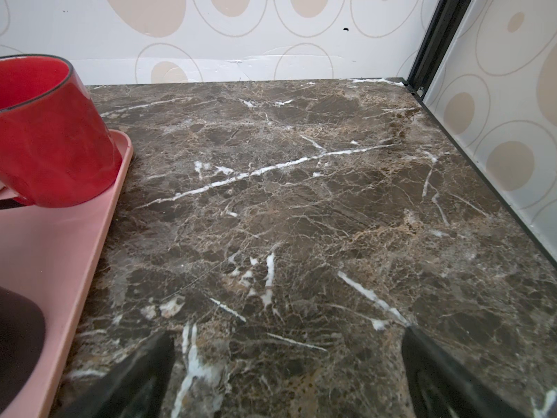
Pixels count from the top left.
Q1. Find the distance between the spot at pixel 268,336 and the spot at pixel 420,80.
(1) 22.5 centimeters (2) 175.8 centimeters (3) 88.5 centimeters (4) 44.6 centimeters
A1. (4)

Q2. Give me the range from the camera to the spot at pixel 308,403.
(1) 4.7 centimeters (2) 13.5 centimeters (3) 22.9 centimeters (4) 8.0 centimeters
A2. (2)

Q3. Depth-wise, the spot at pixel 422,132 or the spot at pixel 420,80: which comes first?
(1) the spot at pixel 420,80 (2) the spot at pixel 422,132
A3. (2)

